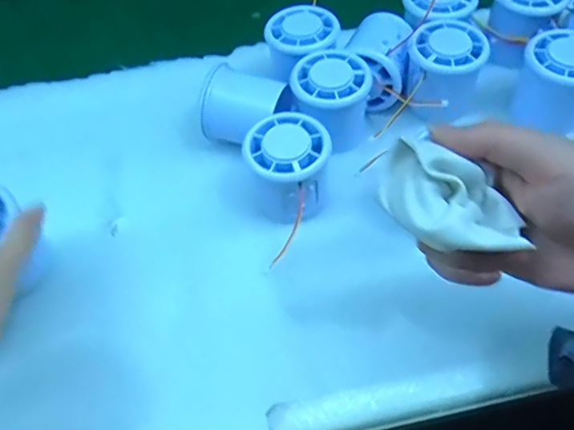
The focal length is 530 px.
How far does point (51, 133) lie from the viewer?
45.0cm

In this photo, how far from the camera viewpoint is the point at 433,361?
12.34 inches

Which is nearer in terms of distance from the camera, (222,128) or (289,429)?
(289,429)

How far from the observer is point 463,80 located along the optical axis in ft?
1.282

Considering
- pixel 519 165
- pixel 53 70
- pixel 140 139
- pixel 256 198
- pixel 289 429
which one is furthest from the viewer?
pixel 53 70

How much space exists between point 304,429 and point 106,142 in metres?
0.284

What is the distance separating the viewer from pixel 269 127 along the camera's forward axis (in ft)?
1.152

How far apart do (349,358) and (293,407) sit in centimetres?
4.5

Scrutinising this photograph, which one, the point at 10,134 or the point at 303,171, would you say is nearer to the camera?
the point at 303,171

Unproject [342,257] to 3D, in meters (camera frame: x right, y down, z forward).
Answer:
(0.037, 0.028, 0.348)

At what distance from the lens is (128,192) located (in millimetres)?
398

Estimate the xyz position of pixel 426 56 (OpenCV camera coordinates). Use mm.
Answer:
(100, -113, 379)

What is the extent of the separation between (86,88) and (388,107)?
0.869ft

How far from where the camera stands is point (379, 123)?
0.416m

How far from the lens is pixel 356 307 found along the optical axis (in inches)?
13.16

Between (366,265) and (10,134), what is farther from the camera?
(10,134)

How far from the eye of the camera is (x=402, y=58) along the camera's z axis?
0.394m

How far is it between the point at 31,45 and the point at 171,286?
0.565 metres

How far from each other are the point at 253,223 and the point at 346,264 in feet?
0.228

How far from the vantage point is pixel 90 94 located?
0.469 metres

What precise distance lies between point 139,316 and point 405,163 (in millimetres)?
208

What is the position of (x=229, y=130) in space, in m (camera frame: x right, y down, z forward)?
(-0.042, -0.062, 0.385)

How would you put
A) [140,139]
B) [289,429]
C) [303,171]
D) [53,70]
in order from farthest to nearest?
[53,70] → [140,139] → [303,171] → [289,429]
